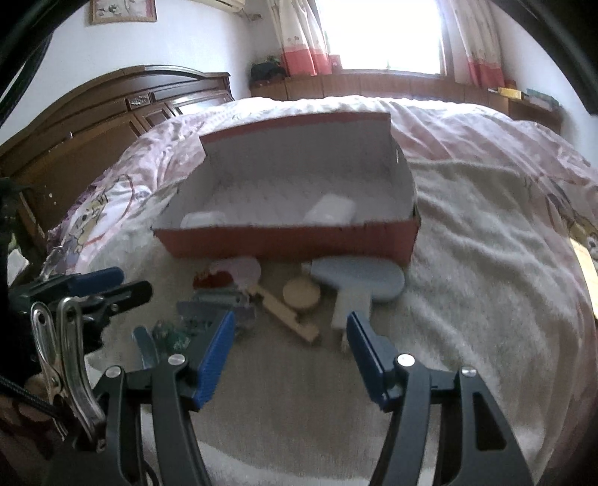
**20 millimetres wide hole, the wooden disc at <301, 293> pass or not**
Nope

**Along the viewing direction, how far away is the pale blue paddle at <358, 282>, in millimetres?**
~171 millimetres

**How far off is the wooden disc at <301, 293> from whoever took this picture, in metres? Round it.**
~0.19 metres

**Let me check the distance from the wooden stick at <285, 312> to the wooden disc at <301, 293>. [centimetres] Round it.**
~2 centimetres

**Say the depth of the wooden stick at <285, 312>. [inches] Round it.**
~7 inches

